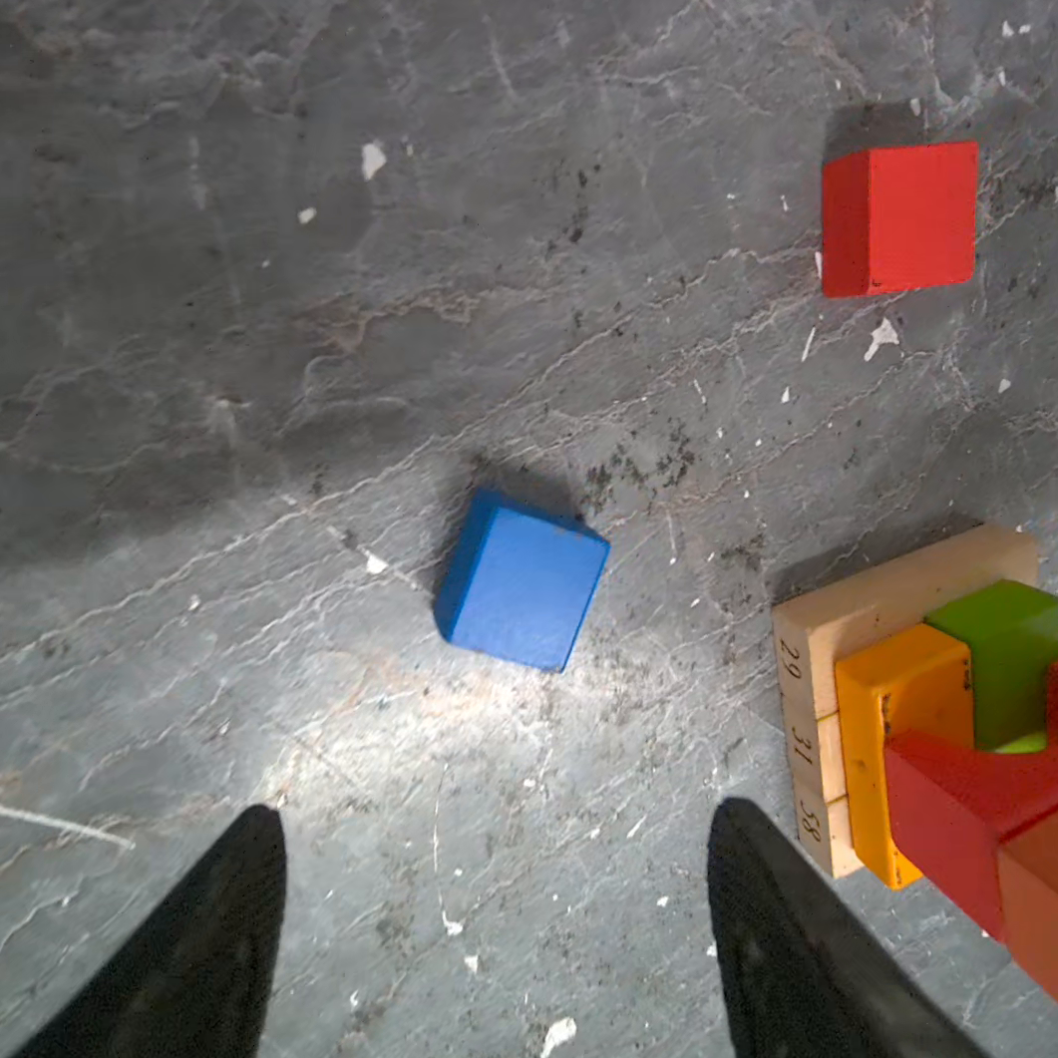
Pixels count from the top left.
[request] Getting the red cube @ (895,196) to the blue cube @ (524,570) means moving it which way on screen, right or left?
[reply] left
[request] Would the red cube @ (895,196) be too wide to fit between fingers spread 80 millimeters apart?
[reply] no
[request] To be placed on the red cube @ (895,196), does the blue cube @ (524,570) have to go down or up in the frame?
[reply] up
